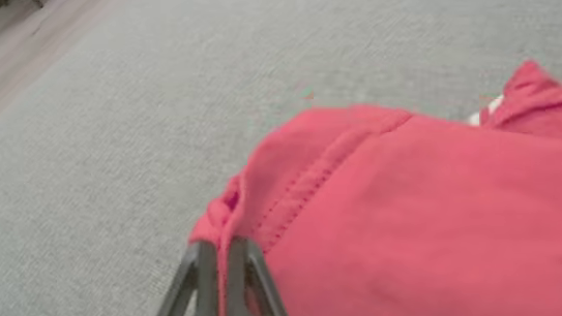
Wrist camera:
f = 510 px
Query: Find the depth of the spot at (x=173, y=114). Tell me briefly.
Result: The estimated depth of the spot at (x=173, y=114) from the camera is 34.7 centimeters.
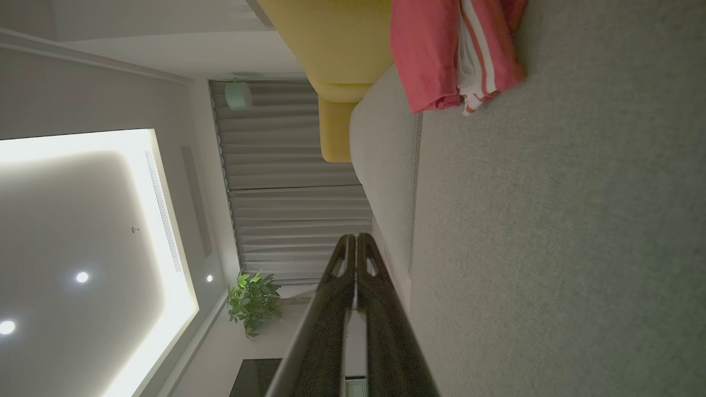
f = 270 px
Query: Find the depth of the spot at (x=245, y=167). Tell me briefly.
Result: The estimated depth of the spot at (x=245, y=167) from the camera is 350.6 centimeters.
